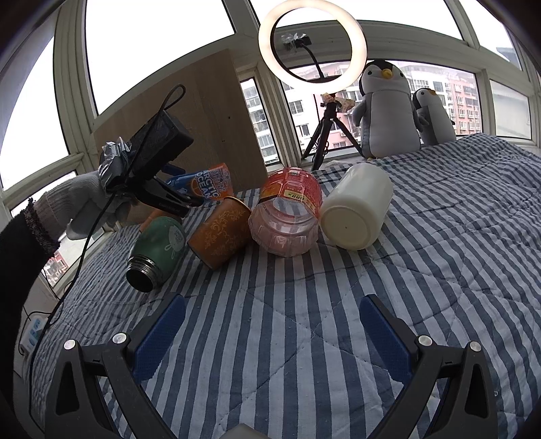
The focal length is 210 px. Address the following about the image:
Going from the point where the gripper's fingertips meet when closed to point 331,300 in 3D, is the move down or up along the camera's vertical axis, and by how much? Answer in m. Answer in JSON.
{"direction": "down", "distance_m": 0.024}

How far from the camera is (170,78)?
0.411 meters

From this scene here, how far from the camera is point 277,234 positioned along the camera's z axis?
0.774 feet

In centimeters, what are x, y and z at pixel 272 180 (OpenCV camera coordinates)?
(0.1, -6.8, 26.0)

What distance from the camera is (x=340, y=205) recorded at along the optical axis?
7.88 inches

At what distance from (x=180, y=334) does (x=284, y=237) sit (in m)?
0.158

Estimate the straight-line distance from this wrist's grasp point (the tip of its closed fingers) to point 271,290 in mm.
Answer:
86

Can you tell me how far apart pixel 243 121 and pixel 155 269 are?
0.402 meters

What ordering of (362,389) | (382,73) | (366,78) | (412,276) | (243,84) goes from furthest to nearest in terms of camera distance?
(243,84) → (366,78) → (382,73) → (412,276) → (362,389)

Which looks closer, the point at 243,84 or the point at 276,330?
the point at 276,330

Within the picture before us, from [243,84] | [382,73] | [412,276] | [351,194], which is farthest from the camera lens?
[243,84]

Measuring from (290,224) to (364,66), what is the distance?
0.373 m

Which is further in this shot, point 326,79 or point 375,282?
point 326,79

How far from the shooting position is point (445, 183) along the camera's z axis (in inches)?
10.87

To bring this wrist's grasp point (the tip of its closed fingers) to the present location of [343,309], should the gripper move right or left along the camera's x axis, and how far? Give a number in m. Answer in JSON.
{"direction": "right", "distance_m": 0.061}

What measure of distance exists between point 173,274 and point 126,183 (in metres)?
0.157

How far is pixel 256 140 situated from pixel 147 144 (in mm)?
325

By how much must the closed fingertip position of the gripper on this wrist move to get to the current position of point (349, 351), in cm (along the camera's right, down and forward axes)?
(5.7, 5.1, 0.2)

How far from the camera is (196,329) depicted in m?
0.190

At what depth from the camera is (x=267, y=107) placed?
0.503 metres

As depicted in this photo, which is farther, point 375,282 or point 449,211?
point 449,211

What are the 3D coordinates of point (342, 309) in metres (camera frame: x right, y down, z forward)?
(0.061, 0.066, 0.166)

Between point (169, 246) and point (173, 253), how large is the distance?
0.039ft

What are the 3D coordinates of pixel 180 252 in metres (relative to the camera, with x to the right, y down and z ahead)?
(-0.148, 0.030, 0.317)

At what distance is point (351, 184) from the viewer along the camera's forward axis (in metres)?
0.216

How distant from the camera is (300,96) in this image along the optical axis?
19.70 inches

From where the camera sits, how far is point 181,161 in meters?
0.518
